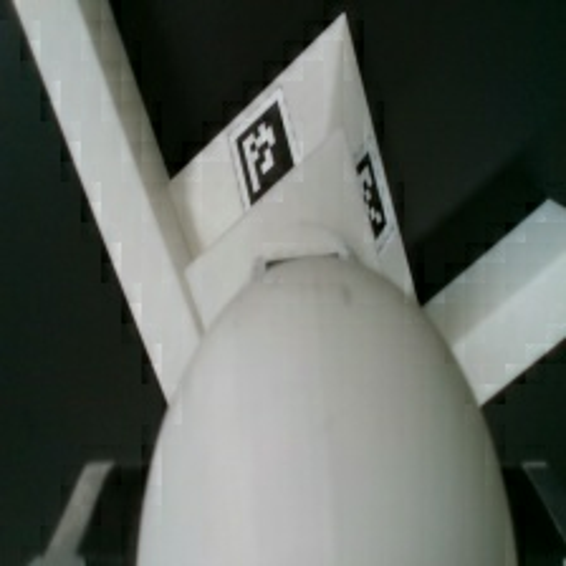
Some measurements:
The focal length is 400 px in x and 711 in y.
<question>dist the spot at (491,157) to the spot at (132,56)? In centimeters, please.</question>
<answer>16.3 centimeters.</answer>
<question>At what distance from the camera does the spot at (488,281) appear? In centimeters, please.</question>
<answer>17.7 centimeters.</answer>
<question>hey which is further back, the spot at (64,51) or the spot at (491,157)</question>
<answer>The spot at (491,157).</answer>
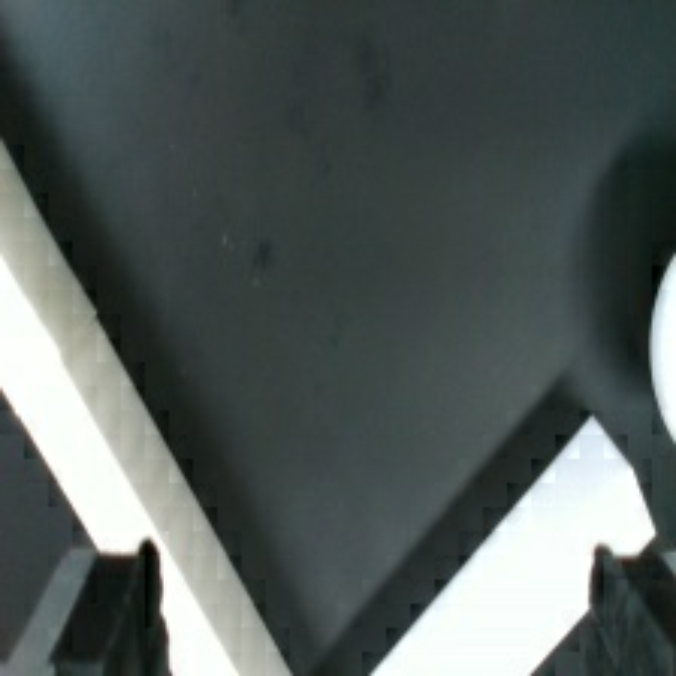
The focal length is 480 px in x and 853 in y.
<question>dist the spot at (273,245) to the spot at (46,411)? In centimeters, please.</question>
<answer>8.9 centimeters.</answer>
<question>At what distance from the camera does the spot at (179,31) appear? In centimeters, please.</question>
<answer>18.2 centimeters.</answer>
